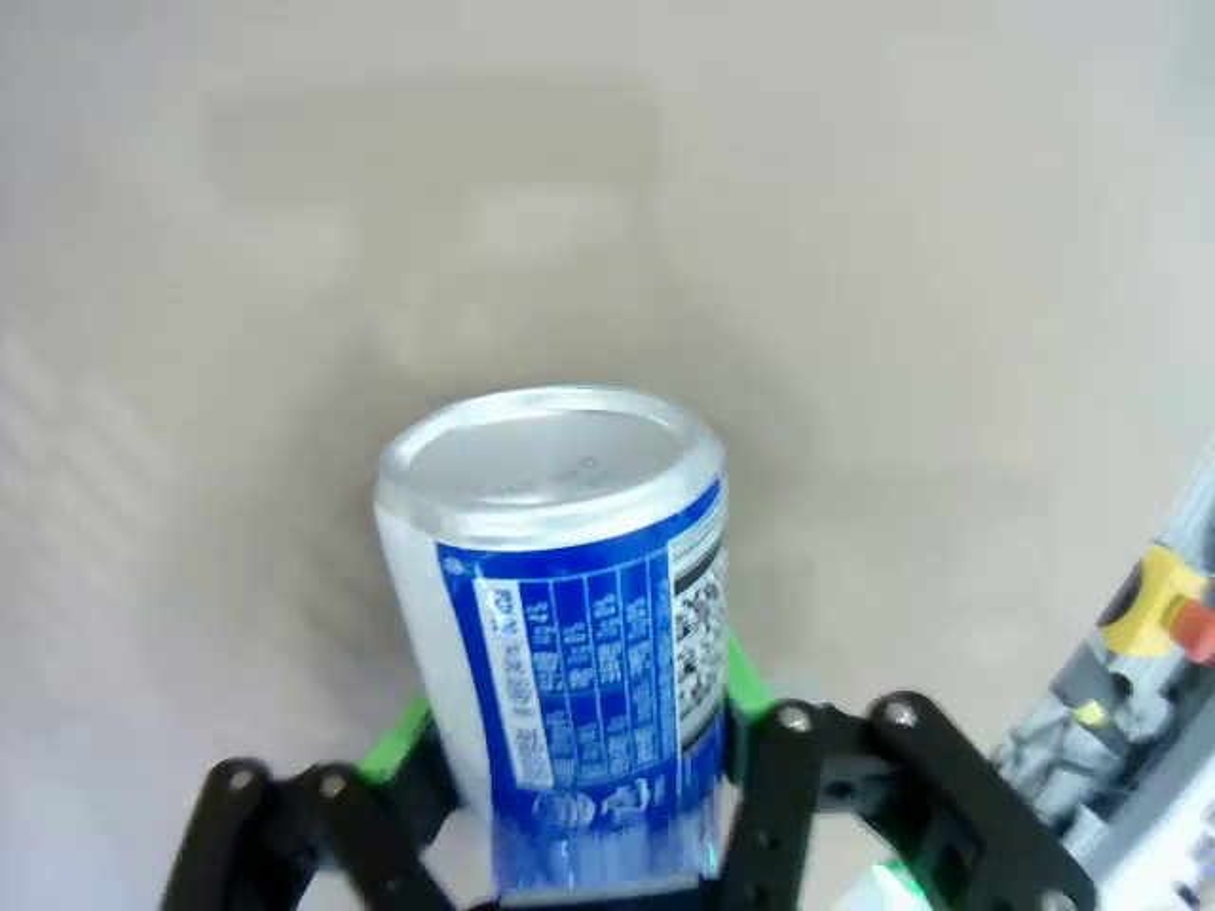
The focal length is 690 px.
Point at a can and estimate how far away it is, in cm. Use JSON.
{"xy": [551, 517], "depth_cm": 8.3}
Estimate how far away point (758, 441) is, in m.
0.14
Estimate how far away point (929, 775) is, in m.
0.09
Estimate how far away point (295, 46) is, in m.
0.09
